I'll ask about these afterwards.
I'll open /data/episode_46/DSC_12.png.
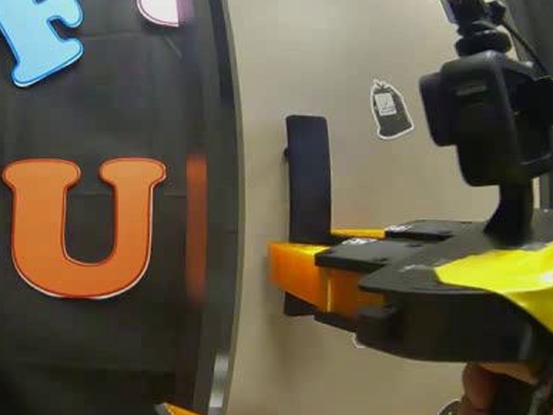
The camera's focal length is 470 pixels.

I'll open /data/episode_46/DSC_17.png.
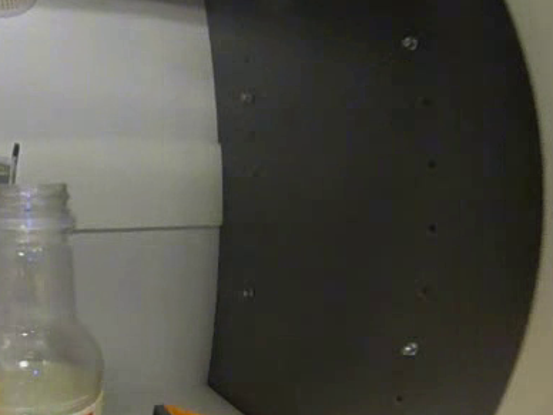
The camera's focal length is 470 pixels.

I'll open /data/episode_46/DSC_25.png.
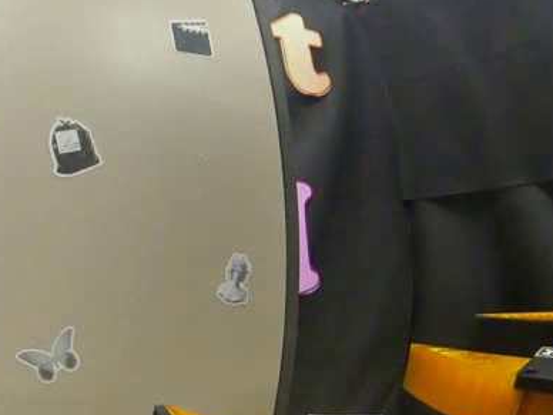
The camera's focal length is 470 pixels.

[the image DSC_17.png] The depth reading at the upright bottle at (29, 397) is 11.9 centimeters.
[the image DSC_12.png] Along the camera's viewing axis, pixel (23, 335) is 70.7 centimeters out.
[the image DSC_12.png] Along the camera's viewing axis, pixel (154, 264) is 76.5 centimeters out.
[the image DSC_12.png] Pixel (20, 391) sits 70.5 centimeters from the camera.
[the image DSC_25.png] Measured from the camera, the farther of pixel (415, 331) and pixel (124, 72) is pixel (415, 331).
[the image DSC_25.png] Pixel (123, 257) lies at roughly 34.7 centimeters from the camera.
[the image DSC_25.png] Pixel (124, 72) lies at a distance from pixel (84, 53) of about 3.9 centimeters.
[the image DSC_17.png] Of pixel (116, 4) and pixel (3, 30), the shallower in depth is pixel (3, 30).
